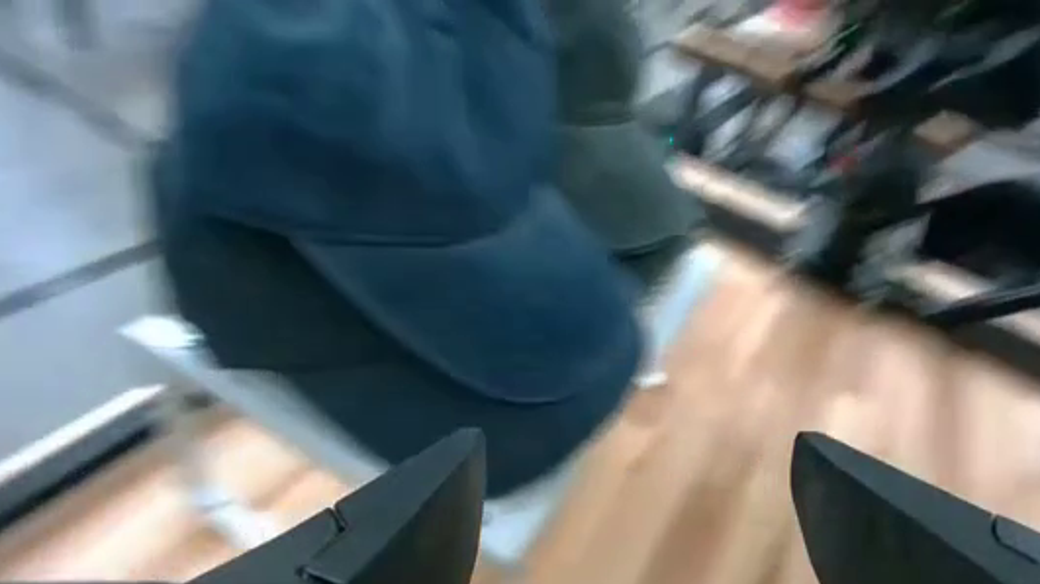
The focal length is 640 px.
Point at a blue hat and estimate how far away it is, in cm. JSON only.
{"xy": [361, 144], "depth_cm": 22.3}
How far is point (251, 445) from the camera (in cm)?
43.5
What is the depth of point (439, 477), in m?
0.084
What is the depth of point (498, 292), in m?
0.267
